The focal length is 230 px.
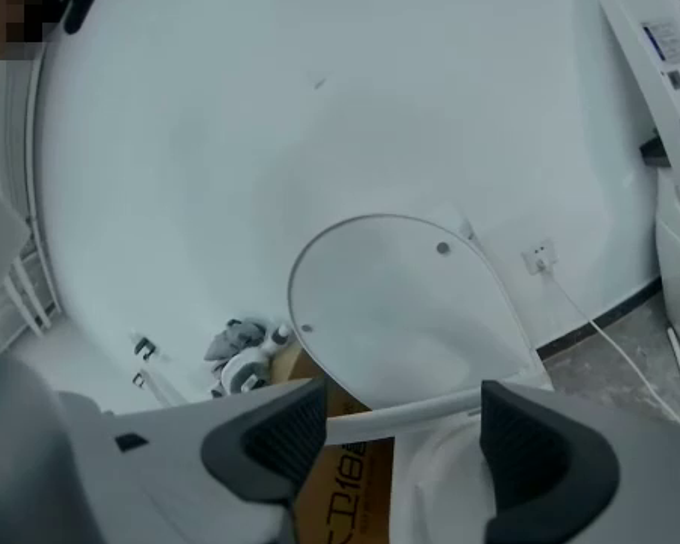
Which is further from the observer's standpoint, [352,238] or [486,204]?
[486,204]

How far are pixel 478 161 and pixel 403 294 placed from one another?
32.4 centimetres

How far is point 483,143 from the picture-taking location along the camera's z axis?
35.4cm

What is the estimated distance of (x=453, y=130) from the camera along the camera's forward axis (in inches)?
14.24

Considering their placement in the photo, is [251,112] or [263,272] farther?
[263,272]

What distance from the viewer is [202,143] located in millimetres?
532

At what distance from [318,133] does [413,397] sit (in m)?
0.580

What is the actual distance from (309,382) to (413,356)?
31.4cm

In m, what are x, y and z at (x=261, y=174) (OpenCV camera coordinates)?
(-0.193, -0.229, 0.527)

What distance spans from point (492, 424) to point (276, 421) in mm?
74

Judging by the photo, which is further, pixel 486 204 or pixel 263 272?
pixel 263 272

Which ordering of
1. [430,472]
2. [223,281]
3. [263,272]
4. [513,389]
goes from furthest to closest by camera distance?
[223,281] → [263,272] → [430,472] → [513,389]

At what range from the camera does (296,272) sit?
14.14 inches

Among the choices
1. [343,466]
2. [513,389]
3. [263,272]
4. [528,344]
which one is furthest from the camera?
[263,272]

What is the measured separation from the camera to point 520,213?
0.393 meters

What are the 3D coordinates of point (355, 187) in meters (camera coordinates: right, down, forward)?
(0.028, -0.183, 0.480)

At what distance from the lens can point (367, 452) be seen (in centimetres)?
48.9

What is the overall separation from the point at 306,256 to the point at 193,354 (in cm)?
121.2

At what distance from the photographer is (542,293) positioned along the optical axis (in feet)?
1.515

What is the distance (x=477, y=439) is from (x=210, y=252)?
0.891 metres

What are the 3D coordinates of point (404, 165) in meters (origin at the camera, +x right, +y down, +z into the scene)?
(0.124, -0.220, 0.424)

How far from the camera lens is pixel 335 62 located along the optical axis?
36.2 centimetres

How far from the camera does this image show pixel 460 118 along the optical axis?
0.346m
